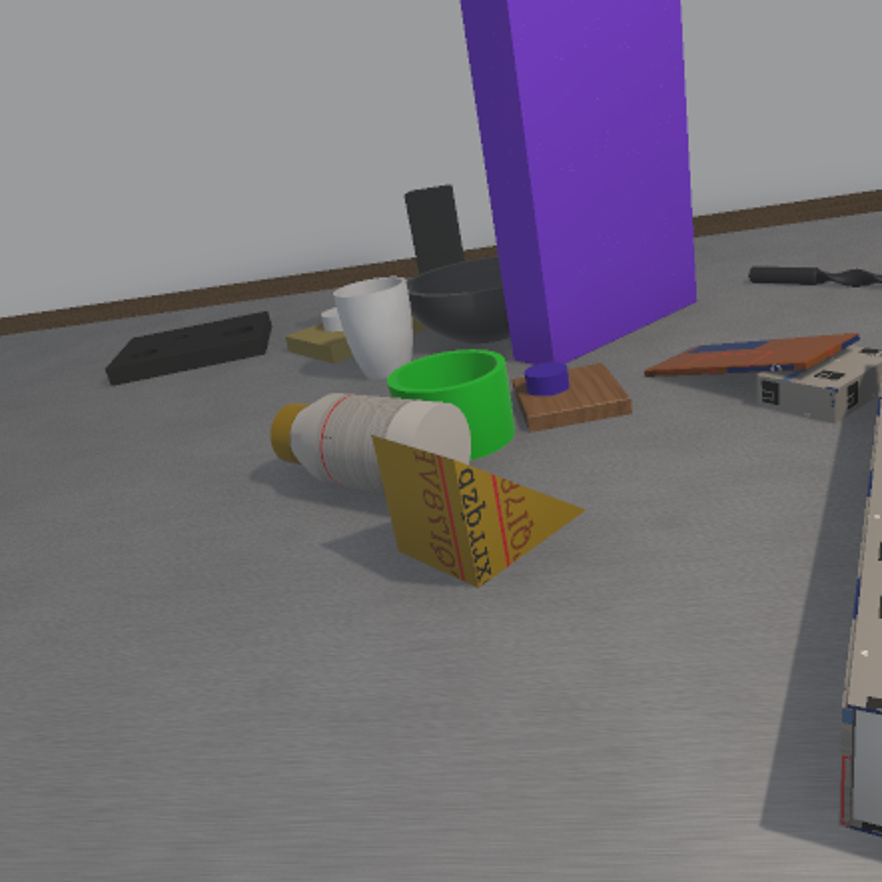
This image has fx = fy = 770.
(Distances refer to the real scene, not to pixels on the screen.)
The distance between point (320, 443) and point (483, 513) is 10.6 cm.
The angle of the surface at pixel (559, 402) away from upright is 85°.
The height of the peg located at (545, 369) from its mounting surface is 1.1 cm.
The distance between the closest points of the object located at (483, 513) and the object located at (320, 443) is 0.9 cm.
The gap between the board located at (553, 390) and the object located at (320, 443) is 4.9 cm.
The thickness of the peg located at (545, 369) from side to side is 2.4 cm.
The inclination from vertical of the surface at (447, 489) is 0°.
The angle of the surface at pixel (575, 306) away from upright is 0°.
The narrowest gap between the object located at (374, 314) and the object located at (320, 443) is 11.2 cm.
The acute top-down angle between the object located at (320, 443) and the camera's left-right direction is 35°.
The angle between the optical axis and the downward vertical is 67°.
